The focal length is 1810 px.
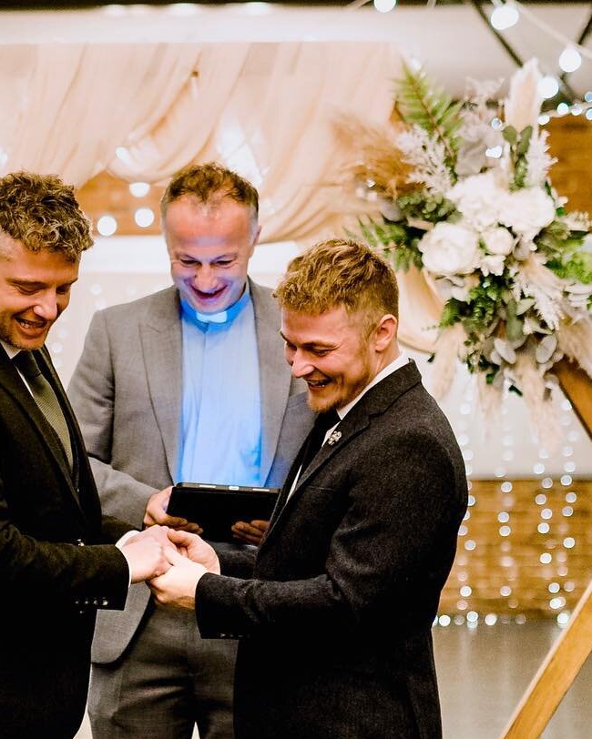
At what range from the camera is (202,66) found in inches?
182

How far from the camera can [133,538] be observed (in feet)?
10.6

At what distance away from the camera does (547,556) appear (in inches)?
564

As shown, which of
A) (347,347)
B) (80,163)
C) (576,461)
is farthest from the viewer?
(576,461)

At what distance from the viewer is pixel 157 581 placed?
10.4ft

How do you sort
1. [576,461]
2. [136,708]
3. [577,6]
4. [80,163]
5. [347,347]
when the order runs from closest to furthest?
1. [347,347]
2. [136,708]
3. [80,163]
4. [577,6]
5. [576,461]

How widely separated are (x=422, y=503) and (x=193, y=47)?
202 centimetres

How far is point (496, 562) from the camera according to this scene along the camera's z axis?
14.3 meters

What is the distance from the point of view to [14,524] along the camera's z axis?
3026 mm

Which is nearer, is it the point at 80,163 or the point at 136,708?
the point at 136,708

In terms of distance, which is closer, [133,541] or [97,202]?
[133,541]

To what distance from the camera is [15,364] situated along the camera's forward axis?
3.18 m

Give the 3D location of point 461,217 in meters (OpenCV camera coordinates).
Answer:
(0.38, -0.34, 4.23)

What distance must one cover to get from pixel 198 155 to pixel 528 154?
870mm

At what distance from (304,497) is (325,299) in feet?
1.15

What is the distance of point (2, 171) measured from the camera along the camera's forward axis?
4.59m

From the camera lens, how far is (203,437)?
3.85 m

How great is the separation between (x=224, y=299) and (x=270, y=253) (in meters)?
8.75

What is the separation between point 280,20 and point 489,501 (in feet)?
14.3

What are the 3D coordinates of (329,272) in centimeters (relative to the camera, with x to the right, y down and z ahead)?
(5, -16, 298)

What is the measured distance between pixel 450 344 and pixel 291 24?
7.98m

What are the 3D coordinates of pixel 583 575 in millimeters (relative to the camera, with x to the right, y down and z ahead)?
(2266, 1631, 14412)
